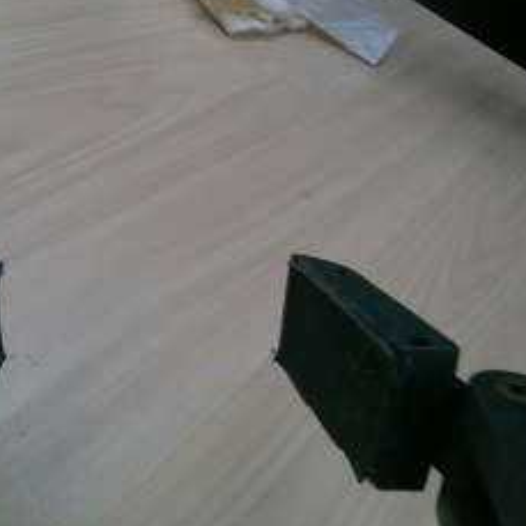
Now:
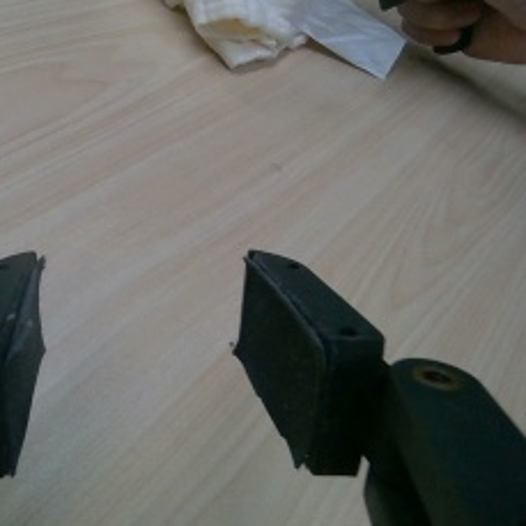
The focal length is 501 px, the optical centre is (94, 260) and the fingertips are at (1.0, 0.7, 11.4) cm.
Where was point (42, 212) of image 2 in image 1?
[85, 228]
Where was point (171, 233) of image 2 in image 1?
[207, 253]
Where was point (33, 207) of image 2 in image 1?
[76, 223]
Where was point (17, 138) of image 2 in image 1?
[62, 157]
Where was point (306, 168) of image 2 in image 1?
[336, 195]
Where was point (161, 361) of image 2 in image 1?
[199, 375]
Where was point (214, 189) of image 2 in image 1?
[248, 212]
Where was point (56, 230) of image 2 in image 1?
[97, 247]
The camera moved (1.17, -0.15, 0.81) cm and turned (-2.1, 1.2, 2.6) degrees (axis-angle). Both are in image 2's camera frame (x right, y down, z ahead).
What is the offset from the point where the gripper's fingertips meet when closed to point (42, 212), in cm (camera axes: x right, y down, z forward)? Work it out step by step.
Same point in image 1: (85, 228)
Lens distortion: small
With the camera's turn undone = (85, 228) rotated by (2.1, -1.2, -2.6) degrees = (73, 210)
Shift in x = 73 - 42 = 31 px
Pixels from centre = 73 - 94 = -21 px
Depth = (focal length × move right - pixels from centre × move ahead) / shift = (501 × 1.17 - (-21) × 0.81) / 31 = (586.17 - (-17.01)) / 31 = 603.18 / 31 = 19.5 cm
Right of the camera = (x - centre x) × depth / focal length = (42 - 94) × 19.5 / 501 = -2.0 cm
Down from the camera = (y - centre y) × depth / focal length = (212 - 260) × 19.5 / 501 = -1.9 cm
Offset = (right, down, depth) - fingertips = (-2.0, -1.9, 19.5) - (1.0, 0.7, 11.4) = (-3.0, -2.6, 8.1) cm
Between the fingers? no
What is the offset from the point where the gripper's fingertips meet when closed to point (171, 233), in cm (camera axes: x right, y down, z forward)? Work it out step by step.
Same point in image 1: (207, 253)
Lens distortion: small
With the camera's turn undone = (207, 253) rotated by (2.1, -1.2, -2.6) degrees = (195, 230)
Shift in x = 195 - 171 = 24 px
Pixels from centre = 195 - 94 = 101 px
Depth = (focal length × move right - pixels from centre × move ahead) / shift = (501 × 1.17 - 101 × 0.81) / 24 = (586.17 - 81.81) / 24 = 504.36 / 24 = 21.0 cm
Right of the camera = (x - centre x) × depth / focal length = (171 - 94) × 21.0 / 501 = 3.2 cm
Down from the camera = (y - centre y) × depth / focal length = (233 - 260) × 21.0 / 501 = -1.1 cm
Offset = (right, down, depth) - fingertips = (3.2, -1.1, 21.0) - (1.0, 0.7, 11.4) = (2.2, -1.8, 9.6) cm
Between the fingers? no
